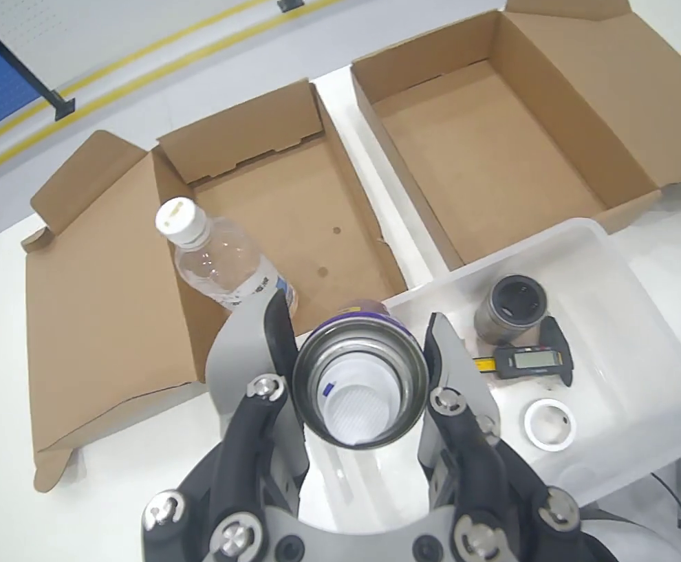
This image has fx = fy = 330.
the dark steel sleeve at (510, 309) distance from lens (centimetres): 30
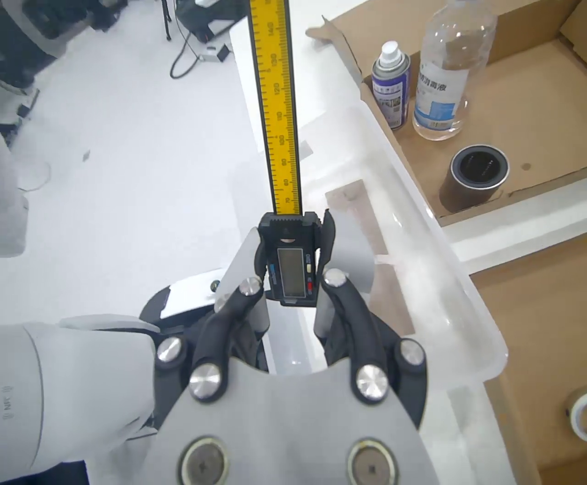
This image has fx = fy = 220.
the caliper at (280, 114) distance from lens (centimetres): 10
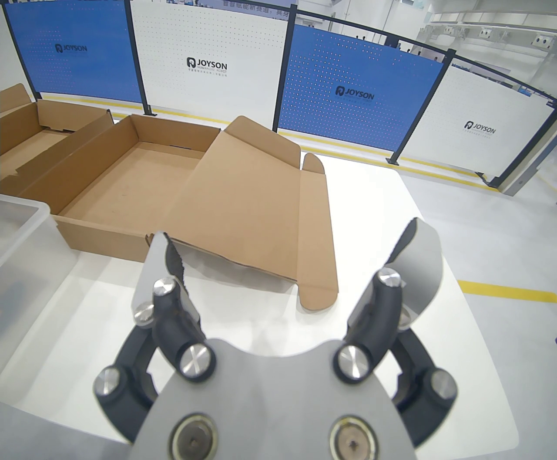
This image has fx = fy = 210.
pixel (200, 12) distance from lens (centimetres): 168
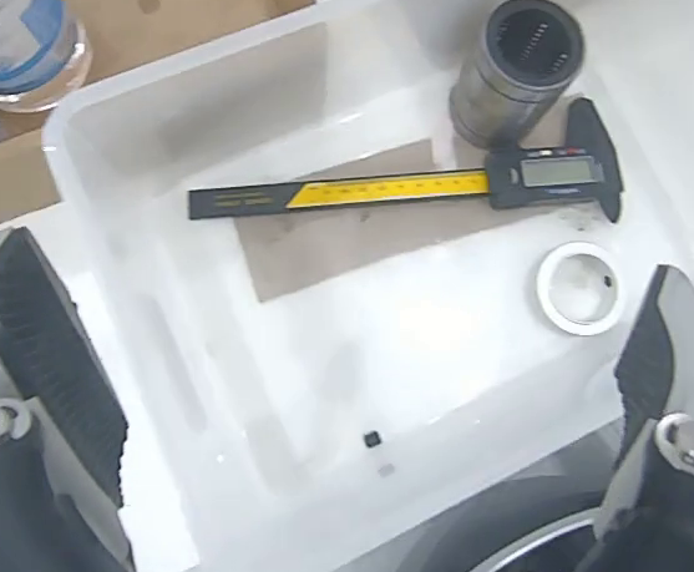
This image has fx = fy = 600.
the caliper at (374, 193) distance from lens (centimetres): 32
